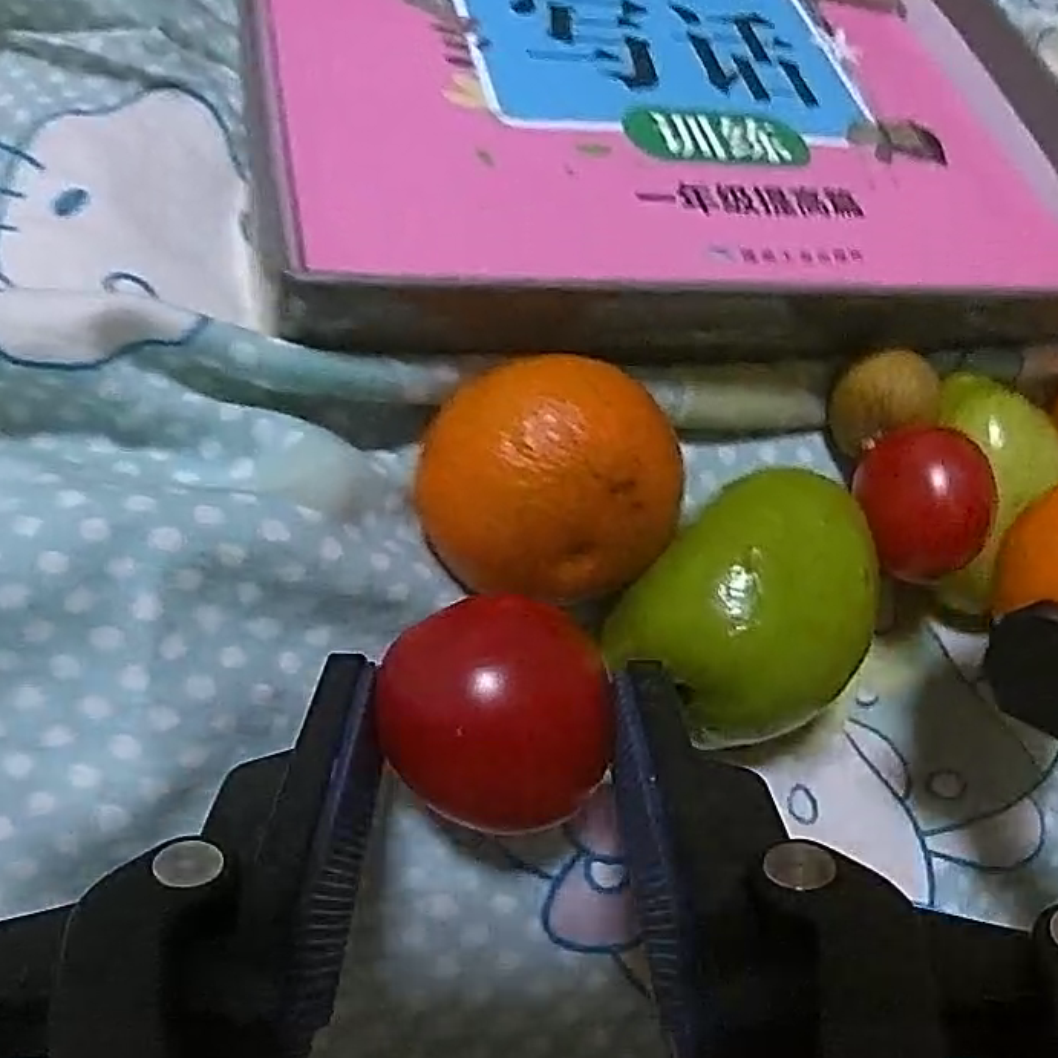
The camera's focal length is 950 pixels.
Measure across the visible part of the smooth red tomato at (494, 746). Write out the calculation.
True span ≈ 3.1 cm
Endpoints: (494, 594), (494, 835)
Span in pixels = 835 − 594 = 241 px
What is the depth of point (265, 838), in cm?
8.4
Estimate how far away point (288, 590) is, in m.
0.13
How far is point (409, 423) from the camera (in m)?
0.15
